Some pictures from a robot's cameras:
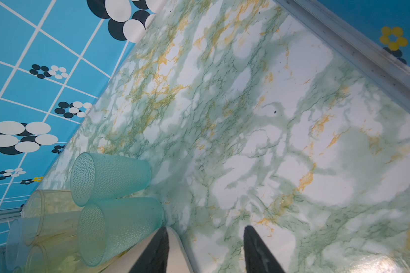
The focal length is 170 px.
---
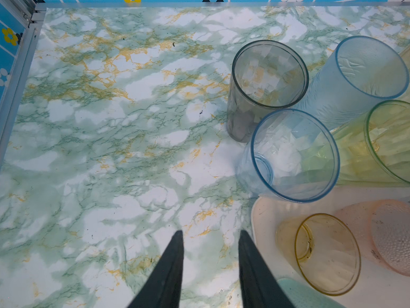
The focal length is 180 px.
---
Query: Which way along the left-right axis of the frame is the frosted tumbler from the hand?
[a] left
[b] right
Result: b
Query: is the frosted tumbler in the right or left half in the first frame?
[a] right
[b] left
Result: b
